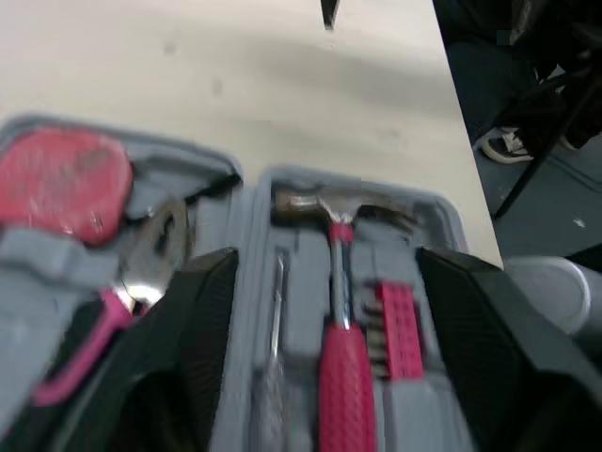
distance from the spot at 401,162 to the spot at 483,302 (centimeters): 19.5
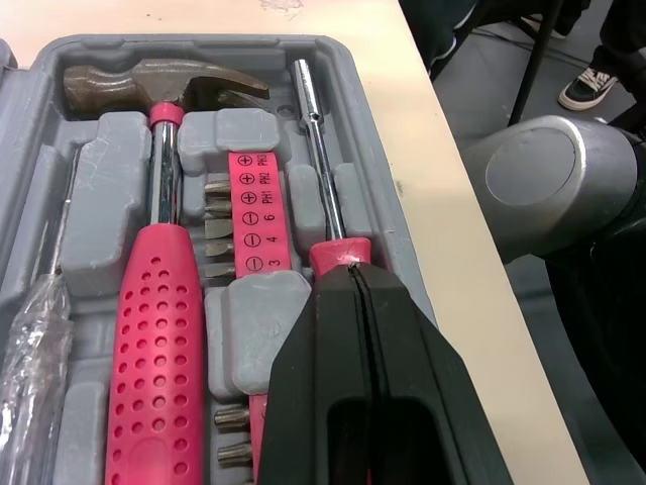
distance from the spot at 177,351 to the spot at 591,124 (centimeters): 28.6
